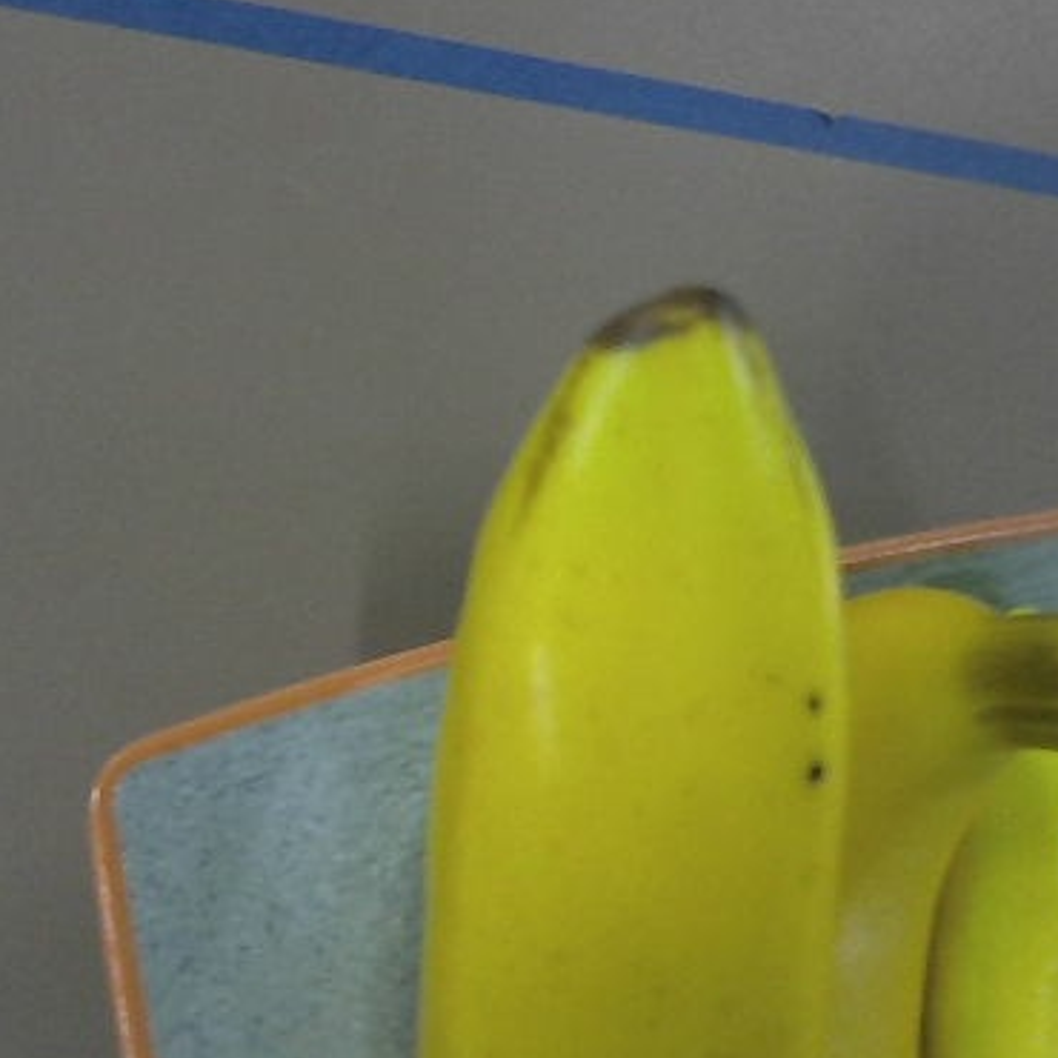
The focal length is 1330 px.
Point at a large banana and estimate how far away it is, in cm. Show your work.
Pixel: (636, 822)
Opposite edges: (444, 724), (841, 745)
Size in the image = √((841 - 444)² + (745 - 724)²) = 398 px
Real size ≈ 3.4 cm
Distance = focal length × real size / size in the image = 1330 × 3.4 / 398 = 11.4 cm
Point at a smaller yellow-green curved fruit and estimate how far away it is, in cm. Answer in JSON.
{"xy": [1036, 922], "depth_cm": 21.5}
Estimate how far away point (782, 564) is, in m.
0.106
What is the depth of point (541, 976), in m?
0.106
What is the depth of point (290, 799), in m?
0.208
